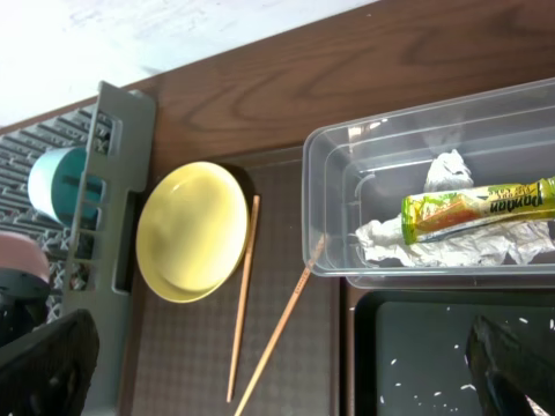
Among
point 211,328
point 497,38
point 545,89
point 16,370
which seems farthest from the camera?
point 211,328

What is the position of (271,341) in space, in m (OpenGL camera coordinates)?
(-0.007, -0.147, -0.413)

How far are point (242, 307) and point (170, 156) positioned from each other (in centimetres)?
26.2

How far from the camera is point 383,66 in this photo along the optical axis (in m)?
0.435

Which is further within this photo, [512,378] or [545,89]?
[545,89]

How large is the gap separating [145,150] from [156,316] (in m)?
0.252

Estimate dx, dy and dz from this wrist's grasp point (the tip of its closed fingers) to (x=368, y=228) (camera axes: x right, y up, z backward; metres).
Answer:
(0.089, 0.015, -0.271)

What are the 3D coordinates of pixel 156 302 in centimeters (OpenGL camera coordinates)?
(-16.4, -12.8, -50.8)

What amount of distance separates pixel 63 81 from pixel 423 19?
607 millimetres

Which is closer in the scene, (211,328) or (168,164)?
(211,328)

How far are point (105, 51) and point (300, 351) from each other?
52.7cm

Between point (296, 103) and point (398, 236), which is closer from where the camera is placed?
point (398, 236)

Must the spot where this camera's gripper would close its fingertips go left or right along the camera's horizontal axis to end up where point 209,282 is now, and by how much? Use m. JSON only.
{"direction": "left", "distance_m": 0.085}

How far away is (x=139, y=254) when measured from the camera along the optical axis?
1.711 ft

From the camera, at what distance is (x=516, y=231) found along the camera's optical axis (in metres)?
0.310

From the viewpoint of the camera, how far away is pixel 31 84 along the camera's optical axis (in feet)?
2.250

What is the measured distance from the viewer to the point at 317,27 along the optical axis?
496mm

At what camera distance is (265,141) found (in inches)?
19.28

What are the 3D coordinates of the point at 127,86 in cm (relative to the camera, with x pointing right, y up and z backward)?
(-26.8, 21.9, -66.8)

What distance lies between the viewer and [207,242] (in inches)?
19.38

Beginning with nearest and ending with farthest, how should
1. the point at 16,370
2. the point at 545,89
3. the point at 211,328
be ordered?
1. the point at 16,370
2. the point at 545,89
3. the point at 211,328

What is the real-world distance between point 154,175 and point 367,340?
1.278 ft

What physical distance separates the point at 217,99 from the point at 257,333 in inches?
13.07

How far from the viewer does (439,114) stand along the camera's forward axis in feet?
1.064

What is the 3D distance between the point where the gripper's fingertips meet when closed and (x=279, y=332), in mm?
333

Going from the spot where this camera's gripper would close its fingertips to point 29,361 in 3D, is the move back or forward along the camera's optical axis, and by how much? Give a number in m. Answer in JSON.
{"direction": "back", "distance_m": 0.024}

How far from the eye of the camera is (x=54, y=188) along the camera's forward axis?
488 millimetres
